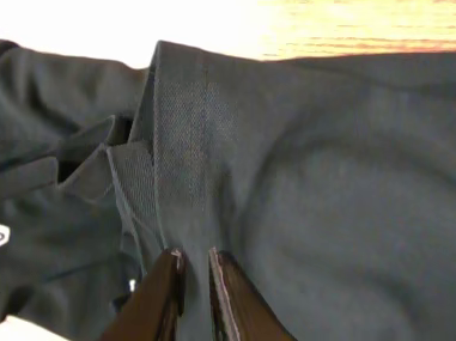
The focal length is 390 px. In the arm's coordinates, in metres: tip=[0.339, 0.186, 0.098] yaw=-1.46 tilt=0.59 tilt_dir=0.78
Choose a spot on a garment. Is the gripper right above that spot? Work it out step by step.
Garment: pixel (374, 171)
Spot straight below the gripper: (280, 199)
Offset right in the image ≈ 0.043 m
Offset up in the image ≈ 0.016 m
Image right, in the arm's axes = (cos(yaw), sin(yaw)) = (cos(-1.46), sin(-1.46)) = (0.111, -0.994)
Image up, in the arm's axes = (-sin(yaw), cos(yaw)) = (0.994, 0.111)
Move = offset right · image right + offset up · image up = 0.043 · (0.111, -0.994) + 0.016 · (0.994, 0.111) = (0.021, -0.041) m
New position = tip + move = (0.339, 0.186) + (0.021, -0.041) = (0.360, 0.145) m
Distance to move = √(0.021² + (-0.041)²) = 0.046 m
Lined up (within 0.02 m)? 0.046 ≥ 0.02, so no
